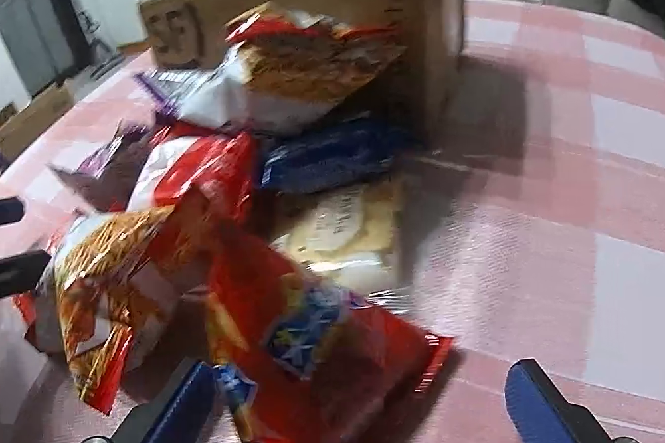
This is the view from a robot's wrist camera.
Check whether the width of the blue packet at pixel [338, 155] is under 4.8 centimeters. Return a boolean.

true

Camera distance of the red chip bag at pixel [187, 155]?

19.8 centimeters

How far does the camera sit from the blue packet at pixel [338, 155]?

20.8 centimeters

